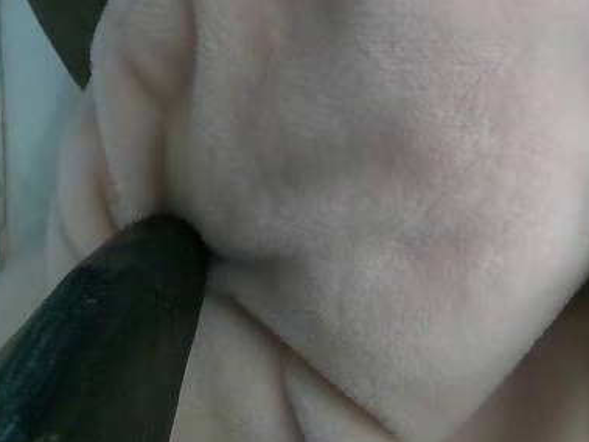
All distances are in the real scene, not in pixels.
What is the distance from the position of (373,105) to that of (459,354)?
3.3 centimetres

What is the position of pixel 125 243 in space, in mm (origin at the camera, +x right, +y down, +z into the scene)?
(-23, 3, 87)

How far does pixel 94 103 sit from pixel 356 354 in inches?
2.26

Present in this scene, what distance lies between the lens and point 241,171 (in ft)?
0.276

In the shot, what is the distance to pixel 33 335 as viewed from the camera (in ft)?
0.223

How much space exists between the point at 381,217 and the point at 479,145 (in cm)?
1.4

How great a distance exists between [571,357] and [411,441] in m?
0.027

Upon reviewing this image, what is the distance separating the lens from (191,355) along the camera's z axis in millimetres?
101

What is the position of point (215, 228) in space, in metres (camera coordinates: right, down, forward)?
(-0.011, 0.001, 0.092)

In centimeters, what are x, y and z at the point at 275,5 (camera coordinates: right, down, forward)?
(-0.2, -2.5, 7.4)

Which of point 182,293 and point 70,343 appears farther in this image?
point 182,293

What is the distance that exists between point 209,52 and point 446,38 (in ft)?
0.099

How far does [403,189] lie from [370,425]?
1.36 inches

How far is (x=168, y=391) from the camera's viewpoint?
0.088 m

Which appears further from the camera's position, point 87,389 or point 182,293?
point 182,293

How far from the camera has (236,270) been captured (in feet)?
0.310

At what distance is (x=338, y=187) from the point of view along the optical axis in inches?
3.02

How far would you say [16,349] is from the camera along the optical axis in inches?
2.63

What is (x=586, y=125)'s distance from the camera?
7.3 centimetres

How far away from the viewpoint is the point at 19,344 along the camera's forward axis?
67 millimetres
